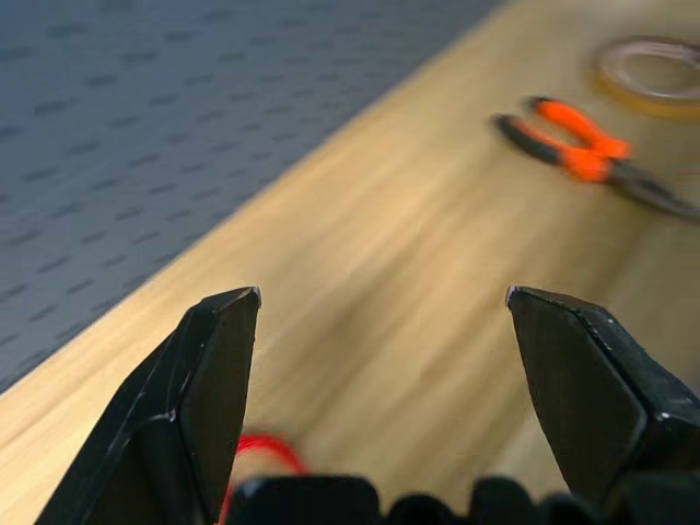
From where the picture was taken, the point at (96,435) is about 60 mm away.
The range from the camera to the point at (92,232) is 239 mm.
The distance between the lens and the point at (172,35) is 212 mm.
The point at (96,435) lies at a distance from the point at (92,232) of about 213 mm.
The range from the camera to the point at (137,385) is 66 mm.
